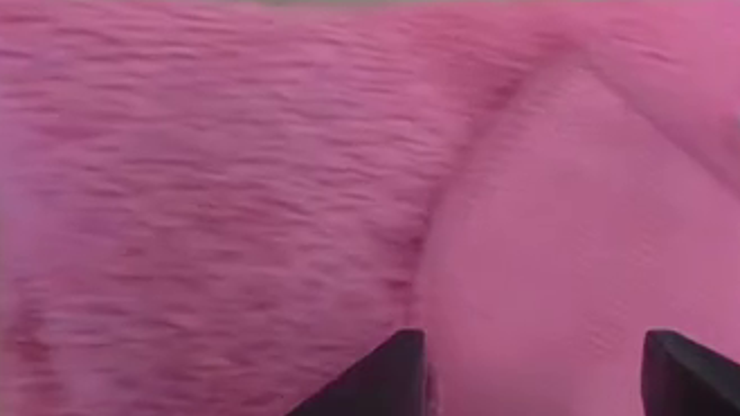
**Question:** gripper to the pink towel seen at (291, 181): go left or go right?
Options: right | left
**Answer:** left

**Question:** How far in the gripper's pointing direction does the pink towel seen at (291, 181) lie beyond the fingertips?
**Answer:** 1.5 cm.

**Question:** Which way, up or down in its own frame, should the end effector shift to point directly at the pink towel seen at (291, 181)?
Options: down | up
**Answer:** up

